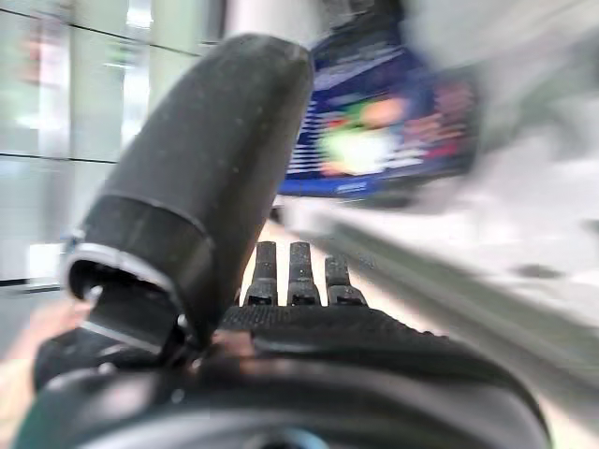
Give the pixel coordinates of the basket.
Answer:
(304, 160)

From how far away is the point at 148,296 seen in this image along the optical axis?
5.4 cm
